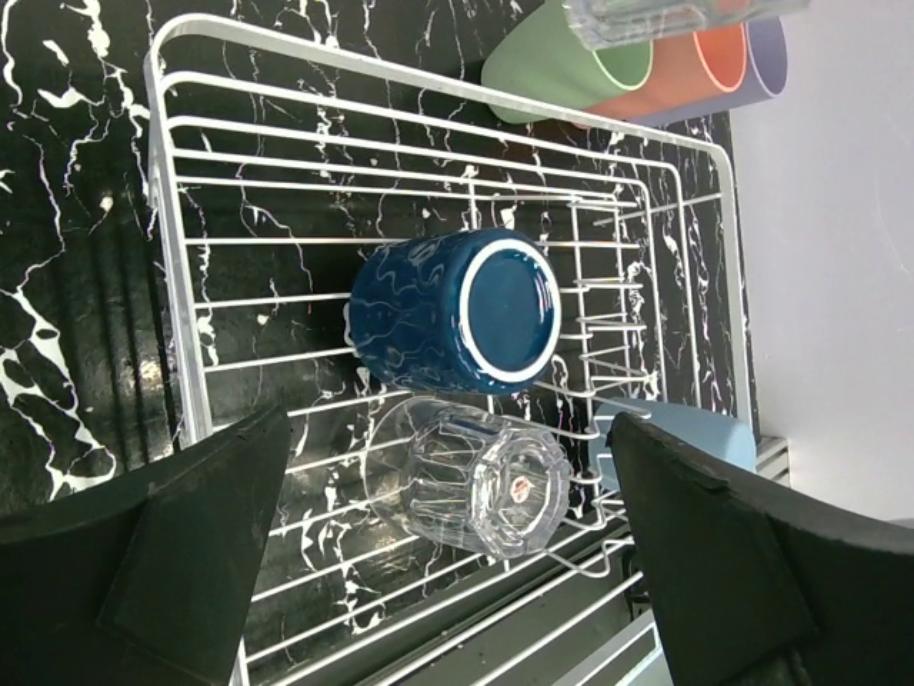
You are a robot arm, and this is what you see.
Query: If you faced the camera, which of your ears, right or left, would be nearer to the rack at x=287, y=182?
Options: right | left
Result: right
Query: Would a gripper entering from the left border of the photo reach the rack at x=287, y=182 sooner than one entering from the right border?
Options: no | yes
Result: yes
